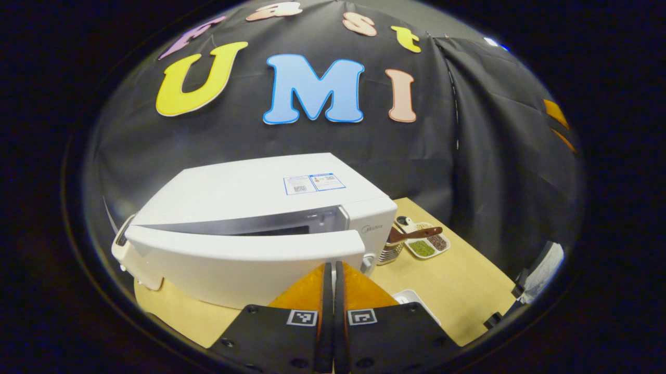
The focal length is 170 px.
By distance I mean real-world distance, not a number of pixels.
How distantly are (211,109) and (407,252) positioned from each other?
0.807 meters

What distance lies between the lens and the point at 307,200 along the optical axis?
21.8cm

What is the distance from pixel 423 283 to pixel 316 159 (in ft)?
1.557

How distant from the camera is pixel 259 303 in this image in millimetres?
158

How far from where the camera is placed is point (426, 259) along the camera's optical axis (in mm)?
415

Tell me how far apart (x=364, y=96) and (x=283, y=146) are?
0.378 metres

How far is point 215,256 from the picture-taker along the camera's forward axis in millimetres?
112

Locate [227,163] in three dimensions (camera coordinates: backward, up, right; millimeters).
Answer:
(-364, 79, -273)

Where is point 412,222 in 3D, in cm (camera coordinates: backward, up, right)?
(-56.0, -13.7, 29.8)

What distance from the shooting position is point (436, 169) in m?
0.760

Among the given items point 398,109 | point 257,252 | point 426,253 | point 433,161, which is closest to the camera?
point 257,252

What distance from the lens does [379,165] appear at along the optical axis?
2.246ft

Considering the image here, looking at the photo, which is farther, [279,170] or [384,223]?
[279,170]

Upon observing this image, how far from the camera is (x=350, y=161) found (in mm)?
638

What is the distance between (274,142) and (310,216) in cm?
40.4

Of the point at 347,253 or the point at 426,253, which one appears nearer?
the point at 347,253

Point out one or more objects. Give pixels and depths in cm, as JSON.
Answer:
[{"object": "microwave", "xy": [244, 191], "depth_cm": 23.1}]

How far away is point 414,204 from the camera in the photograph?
0.712m
